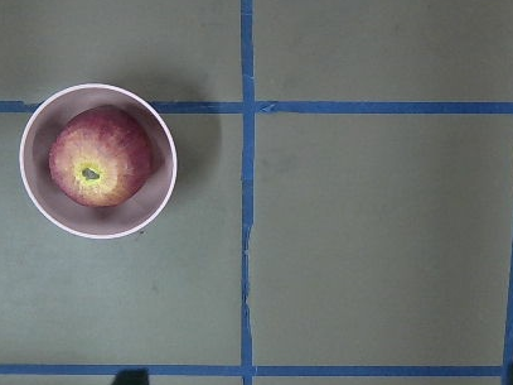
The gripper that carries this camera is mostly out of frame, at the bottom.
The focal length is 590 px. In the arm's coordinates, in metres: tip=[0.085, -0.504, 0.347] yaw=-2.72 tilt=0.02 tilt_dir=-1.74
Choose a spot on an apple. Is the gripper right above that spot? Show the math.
Apple: at (100, 154)
Going straight down, the gripper lands at: (295, 198)
Offset right in the image ≈ -0.148 m
Offset up in the image ≈ 0.047 m
Image right, in the arm's axes = (cos(yaw), sin(yaw)) = (cos(-2.72), sin(-2.72)) = (-0.912, -0.409)
Image up, in the arm's axes = (-sin(yaw), cos(yaw)) = (0.409, -0.912)
Move = offset right × image right + offset up × image up = -0.148 × (-0.912, -0.409) + 0.047 × (0.409, -0.912) = (0.154, 0.018) m
Goal = tip + move = (0.085, -0.504) + (0.154, 0.018) = (0.239, -0.486) m
Distance to move = √(0.154² + 0.018²) = 0.155 m
Lined up (within 0.02 m)? 0.155 ≥ 0.02, so no
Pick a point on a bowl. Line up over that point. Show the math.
Bowl: at (92, 222)
Going straight down, the gripper lands at: (295, 198)
Offset right in the image ≈ -0.166 m
Offset up in the image ≈ -0.010 m
Image right, in the arm's axes = (cos(yaw), sin(yaw)) = (cos(-2.72), sin(-2.72)) = (-0.912, -0.409)
Image up, in the arm's axes = (-sin(yaw), cos(yaw)) = (0.409, -0.912)
Move = offset right × image right + offset up × image up = -0.166 × (-0.912, -0.409) + (-0.010) × (0.409, -0.912) = (0.147, 0.077) m
Goal = tip + move = (0.085, -0.504) + (0.147, 0.077) = (0.232, -0.427) m
Distance to move = √(0.147² + 0.077²) = 0.166 m
Lined up before the move (within 0.02 m)? 0.166 ≥ 0.02, so no
